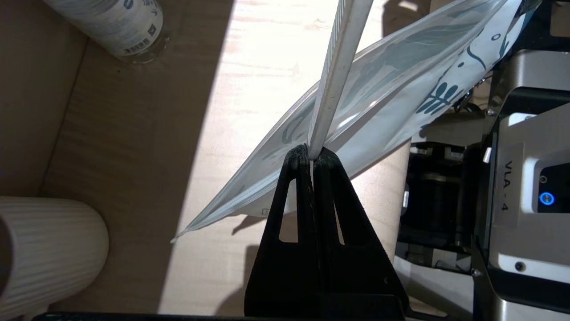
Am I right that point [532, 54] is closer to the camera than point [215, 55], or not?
No.

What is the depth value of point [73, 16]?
230 mm.

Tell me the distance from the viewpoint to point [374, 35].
289 mm.

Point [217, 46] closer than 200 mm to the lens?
No.

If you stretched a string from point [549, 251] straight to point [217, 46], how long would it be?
386 mm.

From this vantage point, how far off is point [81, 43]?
307 mm.

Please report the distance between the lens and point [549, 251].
270 mm.

